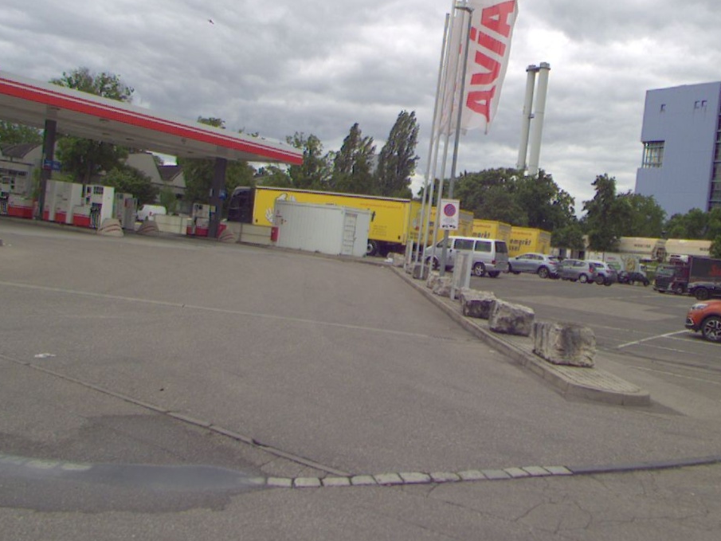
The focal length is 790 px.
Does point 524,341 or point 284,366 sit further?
point 524,341

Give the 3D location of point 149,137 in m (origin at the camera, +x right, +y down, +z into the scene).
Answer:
(-10.50, -6.42, 40.42)

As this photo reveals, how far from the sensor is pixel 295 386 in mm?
7692

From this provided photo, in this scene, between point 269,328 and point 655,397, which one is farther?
point 269,328

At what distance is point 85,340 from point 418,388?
3.76 metres

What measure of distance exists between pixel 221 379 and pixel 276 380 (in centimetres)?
55

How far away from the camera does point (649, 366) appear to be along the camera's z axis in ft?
43.6

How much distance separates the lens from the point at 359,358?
9.87m

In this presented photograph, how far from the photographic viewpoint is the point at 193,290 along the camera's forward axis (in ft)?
52.9

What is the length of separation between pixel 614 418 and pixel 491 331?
21.9 ft

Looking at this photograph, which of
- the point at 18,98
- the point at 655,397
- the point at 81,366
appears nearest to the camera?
the point at 81,366

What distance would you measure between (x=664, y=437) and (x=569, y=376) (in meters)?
2.50

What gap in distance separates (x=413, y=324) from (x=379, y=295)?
19.3ft

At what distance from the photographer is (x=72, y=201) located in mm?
35435

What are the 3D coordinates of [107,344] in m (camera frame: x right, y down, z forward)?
(-2.77, 0.79, 8.94)

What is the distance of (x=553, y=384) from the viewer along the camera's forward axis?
9542mm

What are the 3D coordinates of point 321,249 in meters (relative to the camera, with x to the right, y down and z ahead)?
(-1.99, -1.06, 42.25)

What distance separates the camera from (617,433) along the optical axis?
6.98 meters

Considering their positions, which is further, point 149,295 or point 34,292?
point 149,295

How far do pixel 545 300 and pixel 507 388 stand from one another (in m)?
19.2

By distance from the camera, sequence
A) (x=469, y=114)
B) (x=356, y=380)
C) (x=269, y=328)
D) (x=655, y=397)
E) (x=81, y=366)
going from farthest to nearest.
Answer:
(x=469, y=114) > (x=269, y=328) > (x=655, y=397) > (x=356, y=380) > (x=81, y=366)

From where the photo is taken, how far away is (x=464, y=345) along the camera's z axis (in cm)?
1307

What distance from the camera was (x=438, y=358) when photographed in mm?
10651
